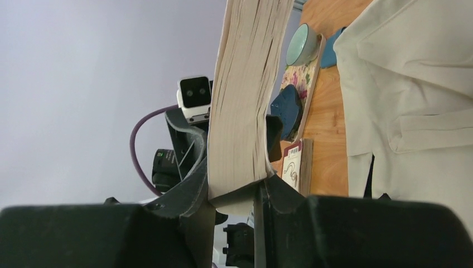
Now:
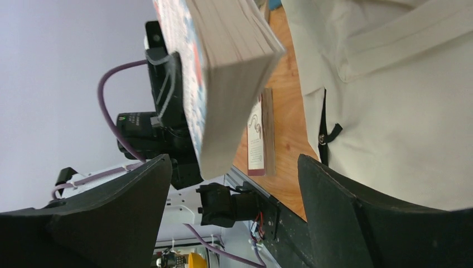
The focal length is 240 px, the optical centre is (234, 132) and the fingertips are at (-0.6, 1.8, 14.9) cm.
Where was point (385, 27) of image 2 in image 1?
[446, 114]
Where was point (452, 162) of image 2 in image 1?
out of view
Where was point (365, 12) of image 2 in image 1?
[424, 93]
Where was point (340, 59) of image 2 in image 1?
[393, 130]
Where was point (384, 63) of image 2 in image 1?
[442, 146]
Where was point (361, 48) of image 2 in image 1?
[417, 127]
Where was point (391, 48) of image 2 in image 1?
[450, 134]
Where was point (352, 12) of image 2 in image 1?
[410, 91]
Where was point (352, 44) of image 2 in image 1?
[408, 122]
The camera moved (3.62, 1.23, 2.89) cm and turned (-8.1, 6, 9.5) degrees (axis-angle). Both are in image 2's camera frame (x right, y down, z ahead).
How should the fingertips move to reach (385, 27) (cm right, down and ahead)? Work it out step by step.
Same point in image 1: (446, 114)
Lens distortion: small
With the camera's turn undone = (446, 114) rotated by (8.1, -6, -9.5) degrees = (402, 51)
Shift in y = 51 − 27 = 24 px
Pixels from centre = 51 − 132 = -81 px
Depth = (focal length × move down − pixels from centre × move ahead) / shift = (240 × 1.23 − (-81) × 2.89) / 24 = (295.2 − (-234.09)) / 24 = 529.29 / 24 = 22.1 cm
Right of the camera ≈ 14.2 cm
Down from the camera ≈ -9.8 cm
Offset = (right, down, depth) − fingertips = (14.2, -9.8, 22.1) − (-0.6, 1.8, 14.9) = (14.8, -11.6, 7.2) cm
Between the fingers? no
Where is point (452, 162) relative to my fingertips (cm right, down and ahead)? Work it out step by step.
Same point in image 1: out of view, so can't triangulate
Depth by eye ≈ 18.2 cm
Right of the camera ≈ 16.7 cm
Down from the camera ≈ 2.3 cm
Offset = (right, down, depth) − fingertips = (16.7, 2.3, 18.2) − (-0.6, 1.8, 14.9) = (17.3, 0.5, 3.3) cm
Between the fingers? no
